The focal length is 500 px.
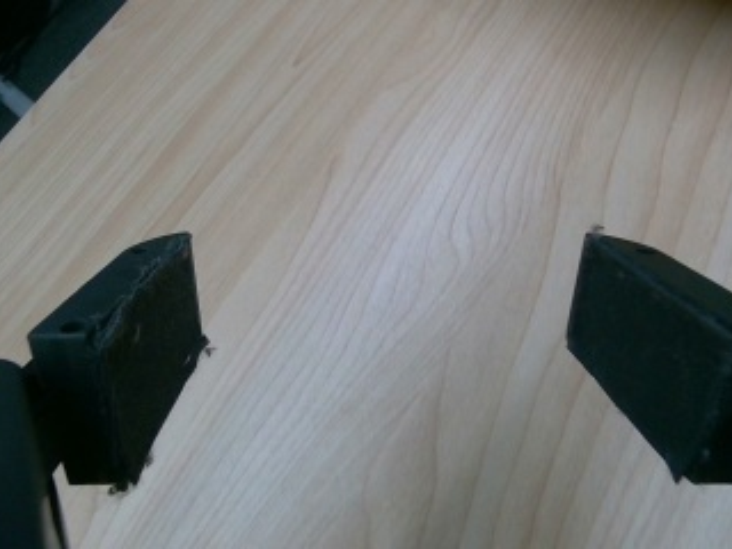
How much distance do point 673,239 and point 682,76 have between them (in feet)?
0.250

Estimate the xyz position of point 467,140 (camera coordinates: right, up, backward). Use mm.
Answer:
(46, 60, -226)

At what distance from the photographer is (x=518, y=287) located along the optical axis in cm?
19.2

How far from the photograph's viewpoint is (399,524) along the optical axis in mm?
170

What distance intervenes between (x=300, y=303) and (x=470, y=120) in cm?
11.4

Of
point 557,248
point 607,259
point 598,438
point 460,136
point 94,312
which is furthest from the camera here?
point 460,136

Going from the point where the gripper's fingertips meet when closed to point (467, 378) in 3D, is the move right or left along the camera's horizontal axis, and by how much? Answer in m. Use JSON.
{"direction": "right", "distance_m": 0.031}

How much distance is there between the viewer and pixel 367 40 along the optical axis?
272 millimetres

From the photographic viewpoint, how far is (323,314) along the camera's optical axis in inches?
8.31

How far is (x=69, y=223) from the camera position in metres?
0.283

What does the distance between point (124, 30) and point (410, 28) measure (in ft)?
0.717

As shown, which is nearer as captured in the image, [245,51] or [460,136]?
[460,136]

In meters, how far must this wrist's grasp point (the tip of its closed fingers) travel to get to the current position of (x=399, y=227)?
0.108

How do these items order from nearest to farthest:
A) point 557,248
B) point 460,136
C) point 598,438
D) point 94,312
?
point 94,312 < point 598,438 < point 557,248 < point 460,136

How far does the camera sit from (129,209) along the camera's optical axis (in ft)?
0.894

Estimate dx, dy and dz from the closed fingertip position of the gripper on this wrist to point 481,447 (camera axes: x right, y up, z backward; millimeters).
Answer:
(33, -58, -61)

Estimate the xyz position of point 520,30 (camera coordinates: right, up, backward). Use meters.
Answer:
(0.075, 0.118, -0.243)

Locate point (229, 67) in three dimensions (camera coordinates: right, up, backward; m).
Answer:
(-0.082, 0.125, -0.297)

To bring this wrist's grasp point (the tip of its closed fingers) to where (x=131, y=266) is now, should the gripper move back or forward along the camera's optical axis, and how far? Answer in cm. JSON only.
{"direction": "back", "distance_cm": 2.5}

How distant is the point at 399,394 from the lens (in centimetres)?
18.8

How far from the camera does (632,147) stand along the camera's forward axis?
20.1 cm

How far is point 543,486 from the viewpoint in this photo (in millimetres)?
162

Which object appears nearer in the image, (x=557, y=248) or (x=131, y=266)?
(x=131, y=266)

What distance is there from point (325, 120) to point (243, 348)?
0.124 meters

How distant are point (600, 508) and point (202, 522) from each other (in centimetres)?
14.2

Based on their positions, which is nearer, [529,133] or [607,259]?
[607,259]

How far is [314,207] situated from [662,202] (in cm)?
14.3
